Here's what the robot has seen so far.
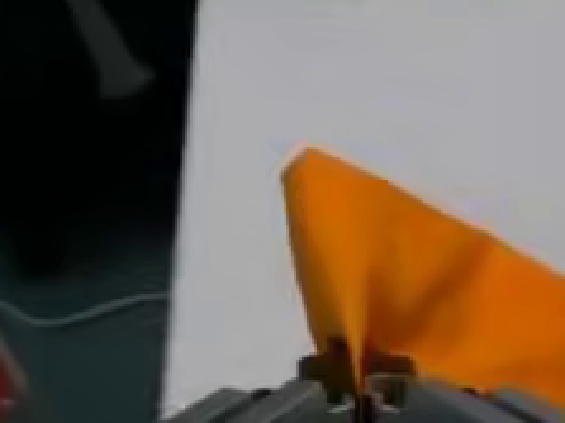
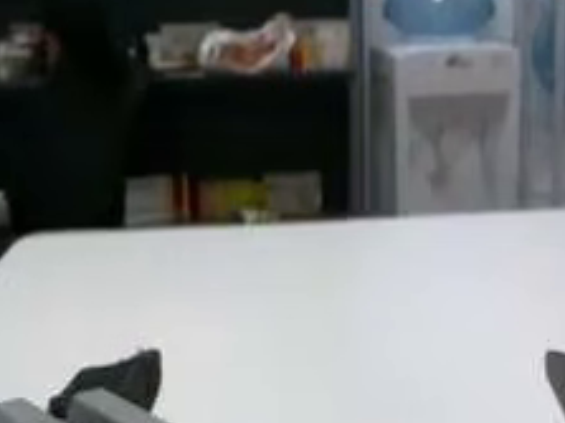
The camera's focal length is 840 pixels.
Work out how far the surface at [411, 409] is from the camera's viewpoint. 481 mm
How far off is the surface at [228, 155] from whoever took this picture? 2143 mm
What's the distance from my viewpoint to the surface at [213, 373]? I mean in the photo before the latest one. 380 mm
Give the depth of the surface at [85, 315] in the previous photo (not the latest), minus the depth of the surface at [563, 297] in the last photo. 719 mm
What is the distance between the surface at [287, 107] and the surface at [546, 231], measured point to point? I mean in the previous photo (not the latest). 172 mm
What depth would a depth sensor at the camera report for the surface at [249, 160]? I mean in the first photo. 472 mm
